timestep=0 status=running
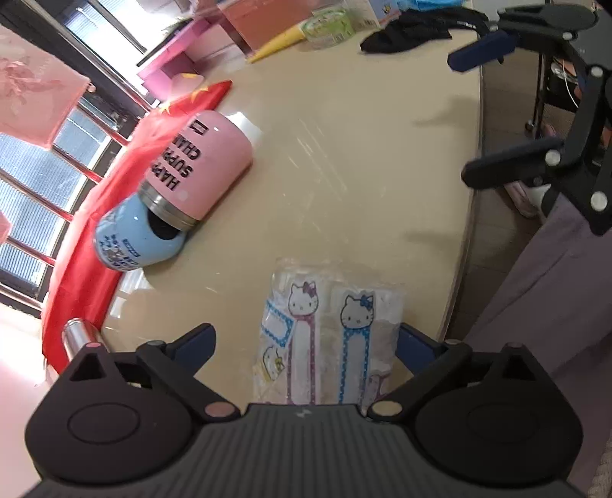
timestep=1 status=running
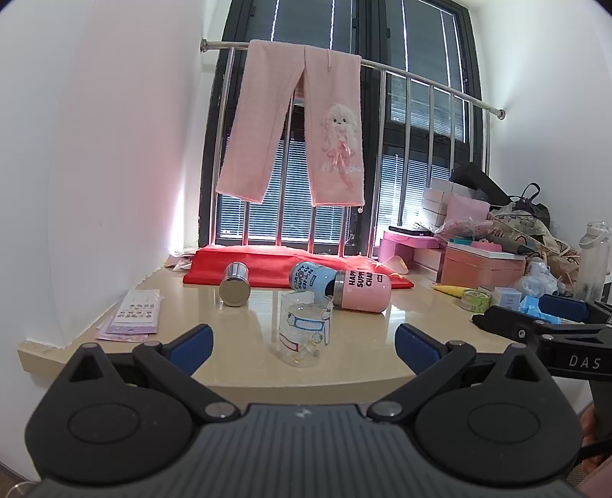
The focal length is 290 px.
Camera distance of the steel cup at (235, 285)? ~0.547 m
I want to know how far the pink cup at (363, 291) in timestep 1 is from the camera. ~0.549 m
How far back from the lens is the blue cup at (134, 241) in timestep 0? ~0.247 m
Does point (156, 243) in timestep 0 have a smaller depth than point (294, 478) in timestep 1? no
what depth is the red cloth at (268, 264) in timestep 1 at ~0.817 m
